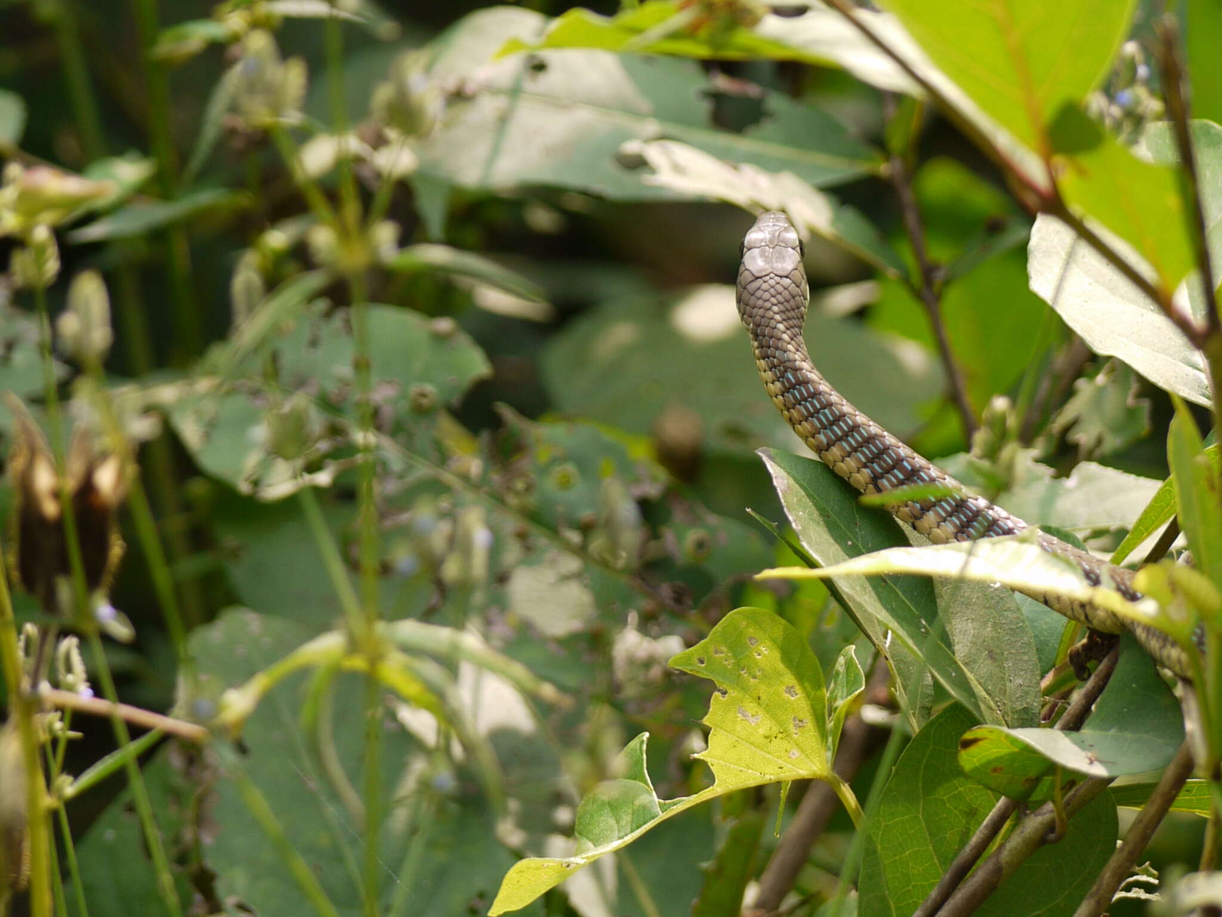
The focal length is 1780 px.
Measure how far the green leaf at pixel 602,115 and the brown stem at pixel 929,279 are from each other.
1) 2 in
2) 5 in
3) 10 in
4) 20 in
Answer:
2
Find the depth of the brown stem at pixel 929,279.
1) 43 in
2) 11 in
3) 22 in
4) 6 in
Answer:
3
